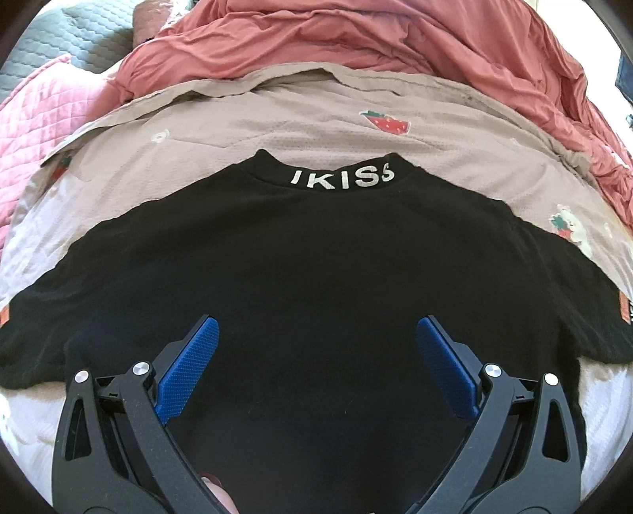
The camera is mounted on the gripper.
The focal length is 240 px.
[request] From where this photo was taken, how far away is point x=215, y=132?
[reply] about 25.8 cm
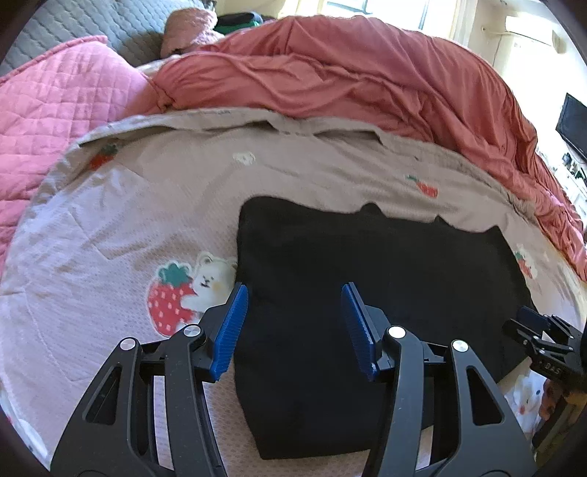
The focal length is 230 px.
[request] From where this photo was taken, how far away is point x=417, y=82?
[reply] about 39.4 cm
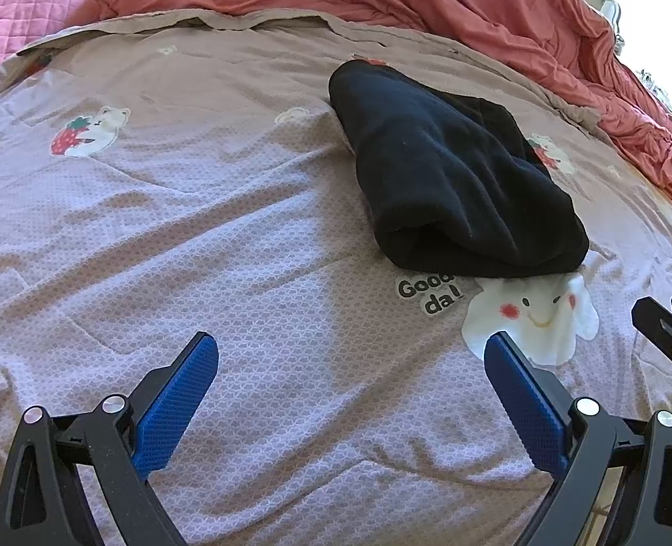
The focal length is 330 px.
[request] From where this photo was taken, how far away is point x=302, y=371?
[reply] about 15.8 cm
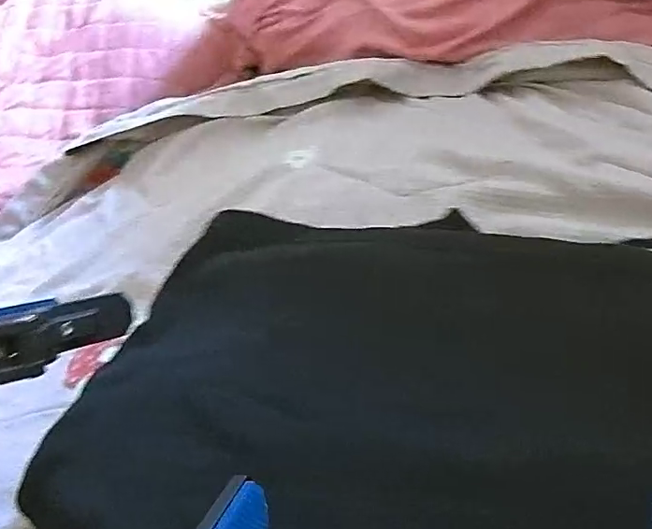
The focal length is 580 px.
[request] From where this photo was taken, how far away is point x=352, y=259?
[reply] about 28.8 cm
